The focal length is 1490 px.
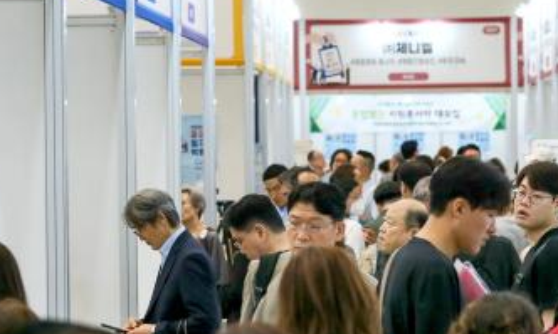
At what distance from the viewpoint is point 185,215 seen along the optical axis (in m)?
7.70

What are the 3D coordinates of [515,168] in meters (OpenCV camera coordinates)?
(3.22, 0.02, 20.20)

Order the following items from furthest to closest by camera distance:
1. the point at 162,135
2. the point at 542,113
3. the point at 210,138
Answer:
the point at 542,113, the point at 210,138, the point at 162,135

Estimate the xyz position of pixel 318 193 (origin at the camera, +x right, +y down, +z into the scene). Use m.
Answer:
(0.14, 0.10, 5.34)

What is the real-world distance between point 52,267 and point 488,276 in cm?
174

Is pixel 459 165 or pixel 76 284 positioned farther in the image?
pixel 76 284

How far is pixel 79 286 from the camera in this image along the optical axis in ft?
22.3

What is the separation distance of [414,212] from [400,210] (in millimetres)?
60

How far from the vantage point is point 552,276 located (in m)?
5.09

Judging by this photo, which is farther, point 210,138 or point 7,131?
point 210,138

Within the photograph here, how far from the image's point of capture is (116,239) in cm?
673

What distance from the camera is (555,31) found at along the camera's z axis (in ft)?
51.0

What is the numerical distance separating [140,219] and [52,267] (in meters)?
0.37

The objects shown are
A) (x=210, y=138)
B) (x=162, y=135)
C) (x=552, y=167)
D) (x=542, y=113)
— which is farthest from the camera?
(x=542, y=113)

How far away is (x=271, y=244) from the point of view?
5.76m

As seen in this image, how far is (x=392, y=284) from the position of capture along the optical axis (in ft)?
12.9

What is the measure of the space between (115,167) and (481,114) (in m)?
16.0

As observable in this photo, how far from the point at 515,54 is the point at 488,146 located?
286 centimetres

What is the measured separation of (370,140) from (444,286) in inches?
728

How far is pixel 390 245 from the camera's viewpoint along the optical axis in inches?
230

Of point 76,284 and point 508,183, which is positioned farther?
point 76,284

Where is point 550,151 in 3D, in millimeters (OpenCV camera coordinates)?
(2492, -139, 13586)

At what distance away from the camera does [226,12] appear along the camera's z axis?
11.9 metres
